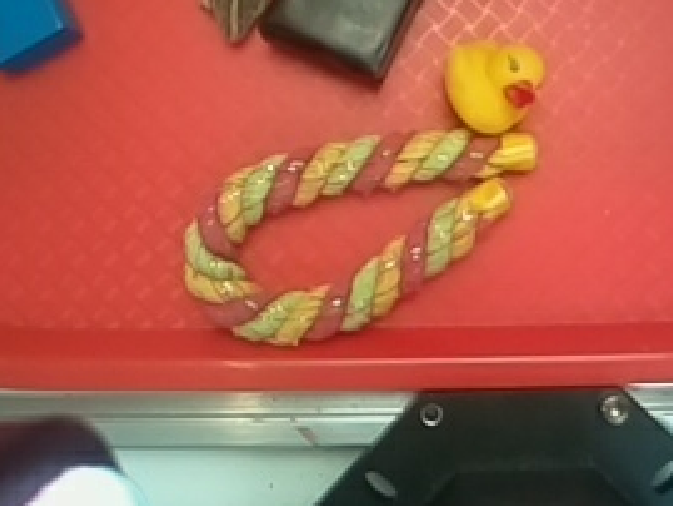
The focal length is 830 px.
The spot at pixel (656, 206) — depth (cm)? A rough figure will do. 27
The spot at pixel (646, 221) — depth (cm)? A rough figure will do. 27
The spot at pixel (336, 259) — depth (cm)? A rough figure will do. 28
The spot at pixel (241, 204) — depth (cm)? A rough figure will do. 27
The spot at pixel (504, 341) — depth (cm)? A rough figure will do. 26
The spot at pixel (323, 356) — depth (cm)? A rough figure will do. 27
